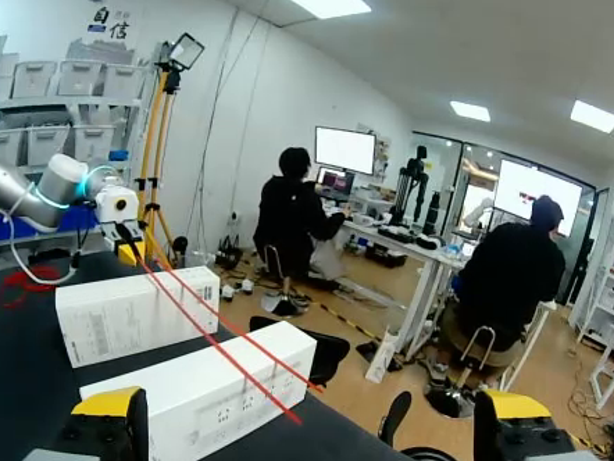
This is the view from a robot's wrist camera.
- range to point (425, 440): 1.09 metres.
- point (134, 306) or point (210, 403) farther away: Point (134, 306).
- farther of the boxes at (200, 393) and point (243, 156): Point (243, 156).
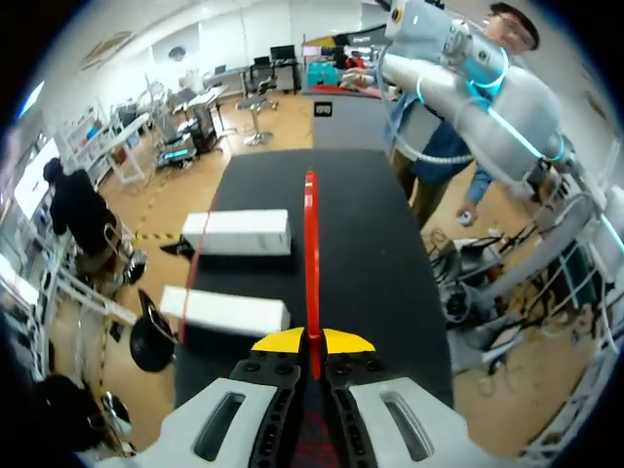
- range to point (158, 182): 2.00 metres.
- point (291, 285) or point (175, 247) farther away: Point (175, 247).
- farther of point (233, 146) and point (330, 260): Point (233, 146).
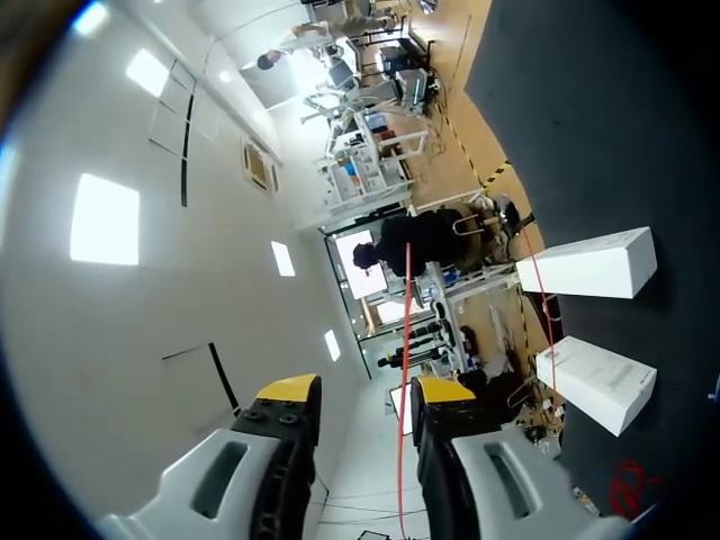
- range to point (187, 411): 1.06 metres.
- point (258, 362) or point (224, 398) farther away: Point (258, 362).
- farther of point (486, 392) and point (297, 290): Point (297, 290).
